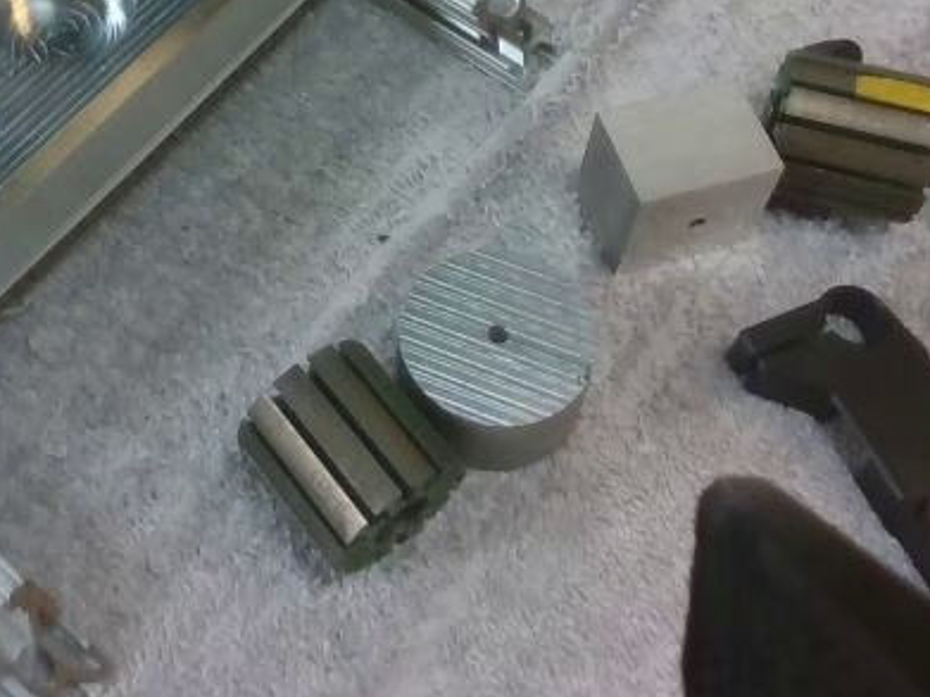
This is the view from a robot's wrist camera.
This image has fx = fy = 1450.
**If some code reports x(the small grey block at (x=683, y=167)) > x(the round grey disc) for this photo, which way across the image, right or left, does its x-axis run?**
right

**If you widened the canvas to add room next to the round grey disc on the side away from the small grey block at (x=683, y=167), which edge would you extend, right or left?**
left

